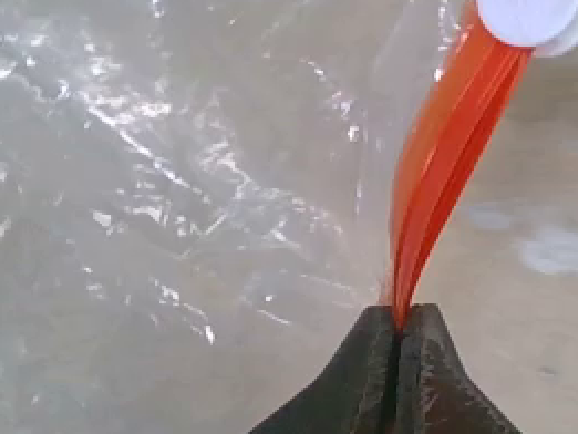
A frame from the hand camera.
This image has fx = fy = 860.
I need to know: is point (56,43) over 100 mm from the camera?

Yes.

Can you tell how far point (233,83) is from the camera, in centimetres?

19.6 cm.

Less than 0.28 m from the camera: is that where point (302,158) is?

Yes.

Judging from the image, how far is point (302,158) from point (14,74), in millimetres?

67 mm.

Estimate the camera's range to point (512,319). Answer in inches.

7.8 in.

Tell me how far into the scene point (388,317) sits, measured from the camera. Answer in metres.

0.139 m.

